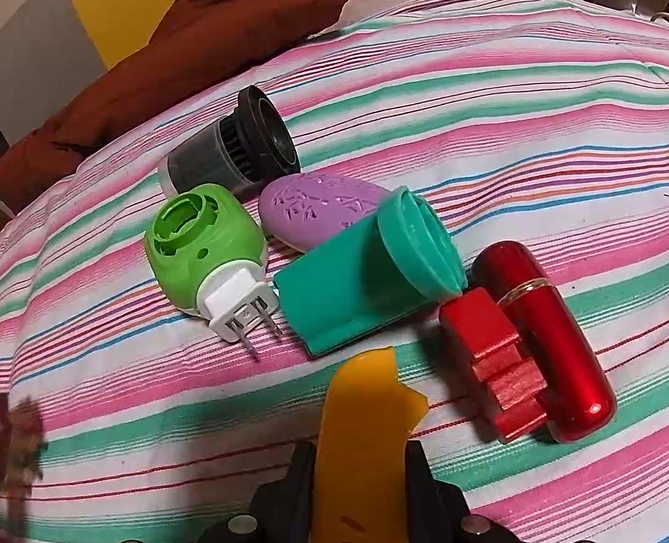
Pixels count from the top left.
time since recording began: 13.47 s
**Question:** Looking at this photo, what's the depth of the point at x=525, y=377? Round it.
**Answer:** 4 inches.

**Question:** How far does the point at x=132, y=246 lie from the point of view of this shot? Round it.
**Answer:** 9 inches.

**Question:** Is the point at x=330, y=56 nearer to the camera than the red block at x=496, y=362, or the other way round?
**Answer:** The red block at x=496, y=362.

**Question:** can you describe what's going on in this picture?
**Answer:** a handful of small colourful objects are grouped together on striped fabric, including a teal container, a purple oval, a shiny red tube and a green plug-in device. a yellow-orange piece and some black gripper parts come in from the bottom edge. there's some reddish-brown fabric in the top left.

**Question:** is the black-grey cylinder at x=233, y=146 closer than 5 inches to the camera
**Answer:** No.

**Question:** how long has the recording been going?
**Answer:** 13.47 s

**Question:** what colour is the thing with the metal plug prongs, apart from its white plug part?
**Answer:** bright green

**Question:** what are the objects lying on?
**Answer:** they're on a white cloth with multicoloured stripes.

